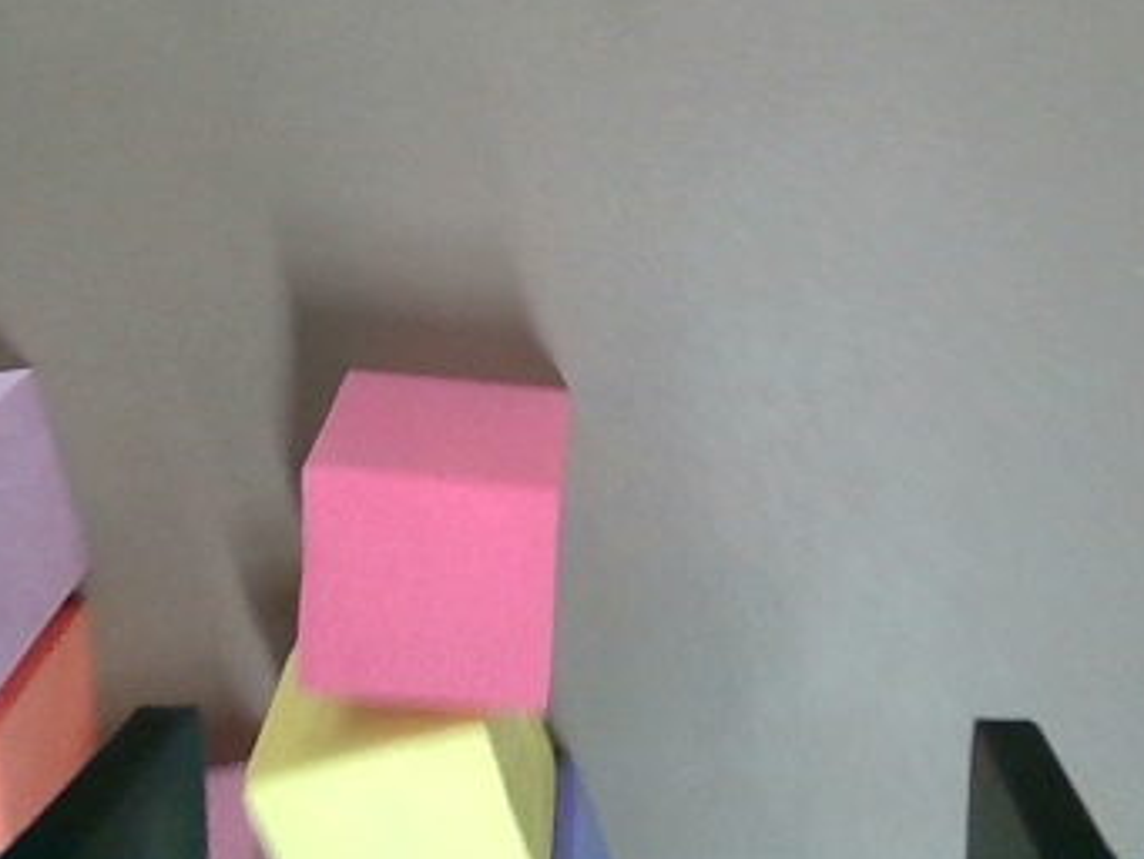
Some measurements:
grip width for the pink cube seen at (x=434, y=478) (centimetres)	5.6
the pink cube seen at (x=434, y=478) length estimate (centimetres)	8.1
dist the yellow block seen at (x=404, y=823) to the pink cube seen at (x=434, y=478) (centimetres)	8.7
